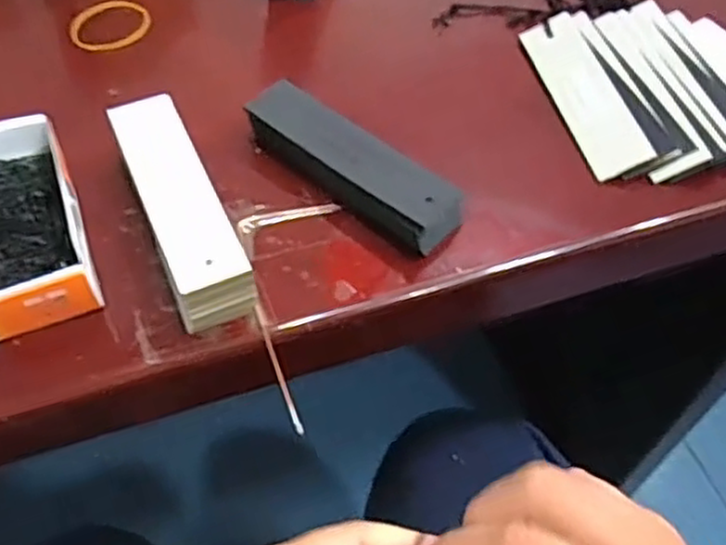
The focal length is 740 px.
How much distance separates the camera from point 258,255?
1.222 feet

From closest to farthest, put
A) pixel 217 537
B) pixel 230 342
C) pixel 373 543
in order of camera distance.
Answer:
pixel 373 543, pixel 230 342, pixel 217 537

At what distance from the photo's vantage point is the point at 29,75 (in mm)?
547

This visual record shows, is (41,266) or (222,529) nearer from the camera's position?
(41,266)

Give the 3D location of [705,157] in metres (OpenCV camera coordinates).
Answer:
(0.183, -0.061, 0.399)

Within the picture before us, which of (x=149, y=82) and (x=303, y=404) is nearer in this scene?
(x=149, y=82)

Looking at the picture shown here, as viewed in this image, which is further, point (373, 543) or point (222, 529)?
point (222, 529)

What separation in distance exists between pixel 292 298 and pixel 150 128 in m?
0.11

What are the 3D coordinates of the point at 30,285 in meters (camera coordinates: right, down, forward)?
(-0.145, 0.006, 0.322)

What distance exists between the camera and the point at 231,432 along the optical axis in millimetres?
1036

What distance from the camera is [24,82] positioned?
1.799 ft

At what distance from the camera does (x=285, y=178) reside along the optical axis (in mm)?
405

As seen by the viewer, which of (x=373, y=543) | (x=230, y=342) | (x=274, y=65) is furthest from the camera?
(x=274, y=65)

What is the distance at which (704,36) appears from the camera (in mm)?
459

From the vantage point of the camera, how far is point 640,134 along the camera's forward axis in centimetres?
40.5

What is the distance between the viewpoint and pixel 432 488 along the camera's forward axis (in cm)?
56.9

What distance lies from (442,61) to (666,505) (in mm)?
837

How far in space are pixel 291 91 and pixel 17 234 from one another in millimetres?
163

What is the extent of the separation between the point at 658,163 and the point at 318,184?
0.601ft

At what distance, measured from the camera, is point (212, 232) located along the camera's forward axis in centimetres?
34.0

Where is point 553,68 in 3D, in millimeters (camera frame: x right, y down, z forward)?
(115, -124, 452)

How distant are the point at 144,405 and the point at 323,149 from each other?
0.73 m

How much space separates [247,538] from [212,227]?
0.81 meters
